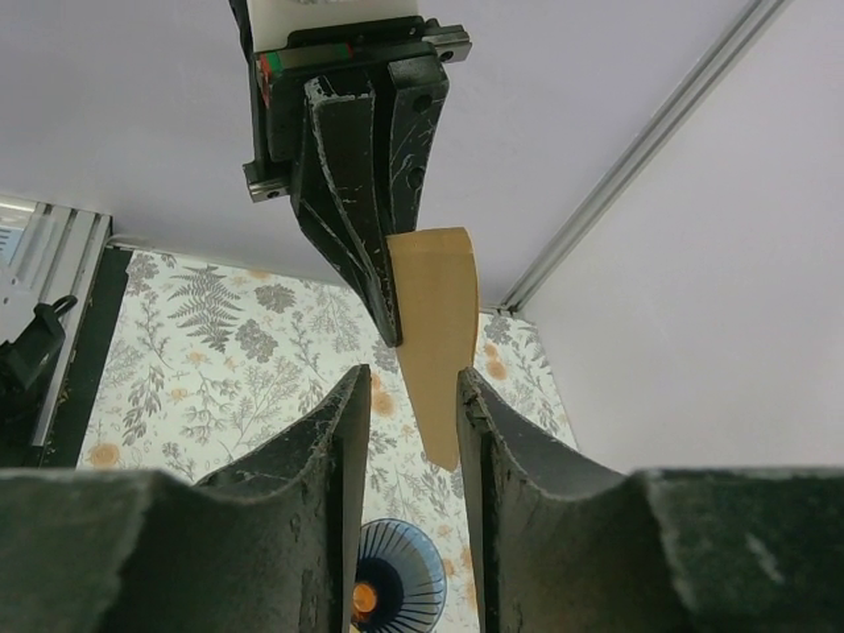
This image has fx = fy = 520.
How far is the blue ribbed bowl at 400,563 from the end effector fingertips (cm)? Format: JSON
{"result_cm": 36.8}
